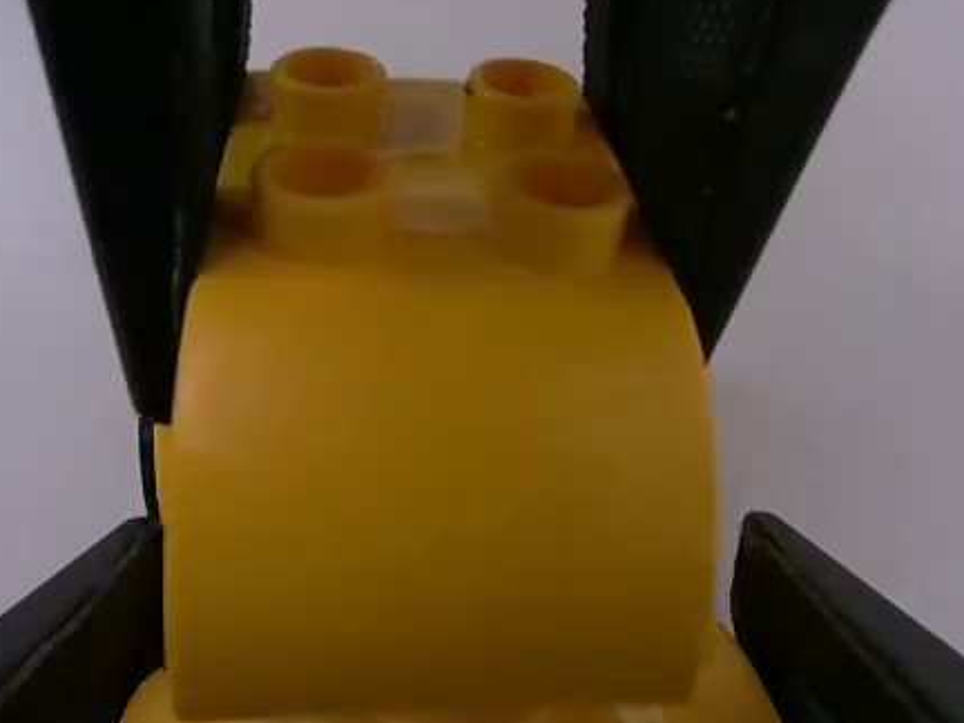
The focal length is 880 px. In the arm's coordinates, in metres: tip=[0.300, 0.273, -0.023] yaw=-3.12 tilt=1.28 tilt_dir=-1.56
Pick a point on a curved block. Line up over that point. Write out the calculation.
Curved block: at (438, 485)
Spot straight below the gripper: (457, 569)
Offset right in the picture ≈ -0.001 m
Offset up in the picture ≈ -0.017 m, after correcting for the viewing angle (in raw pixels, the point is above the landing spot)
Picture right, in the arm's axes = (cos(yaw), sin(yaw)) = (cos(-3.12), sin(-3.12)) = (-1.000, -0.022)
Picture up, in the arm's axes = (-sin(yaw), cos(yaw)) = (0.022, -1.000)
Move = offset right × picture right + offset up × picture up = -0.001 × (-1.000, -0.022) + (-0.017) × (0.022, -1.000) = (0.001, 0.017) m
Goal = tip + move = (0.300, 0.273) + (0.001, 0.017) = (0.301, 0.290) m
Distance to move = √(0.001² + 0.017²) = 0.017 m
Lined up already (within 0.02 m)? 0.017 < 0.02, so yes
